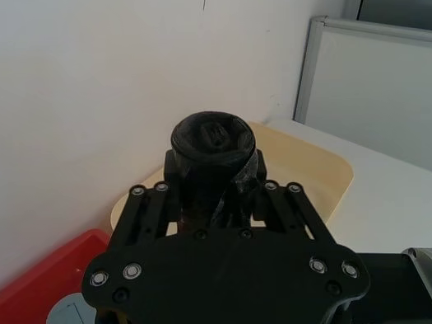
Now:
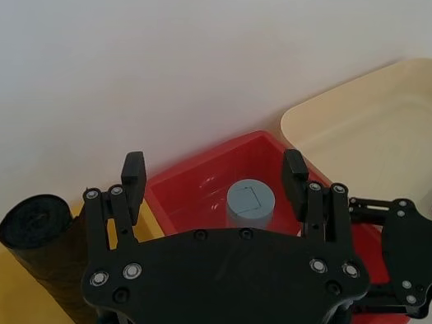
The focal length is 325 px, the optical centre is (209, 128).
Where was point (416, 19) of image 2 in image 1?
[228, 94]
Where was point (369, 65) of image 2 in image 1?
hidden
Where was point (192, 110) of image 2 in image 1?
[1, 232]
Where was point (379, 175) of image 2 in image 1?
hidden
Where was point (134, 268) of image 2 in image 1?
on the gripper
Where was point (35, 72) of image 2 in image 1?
out of view
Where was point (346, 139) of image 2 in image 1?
hidden
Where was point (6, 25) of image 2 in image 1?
out of view
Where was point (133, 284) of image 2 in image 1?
on the gripper
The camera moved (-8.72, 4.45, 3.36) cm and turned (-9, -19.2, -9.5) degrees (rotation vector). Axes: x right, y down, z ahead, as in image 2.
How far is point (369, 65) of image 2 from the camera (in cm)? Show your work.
In image 1: hidden, so can't triangulate
Depth ~ 53.7 cm
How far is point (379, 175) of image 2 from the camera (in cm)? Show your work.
In image 1: hidden, so can't triangulate
Depth ~ 49.0 cm
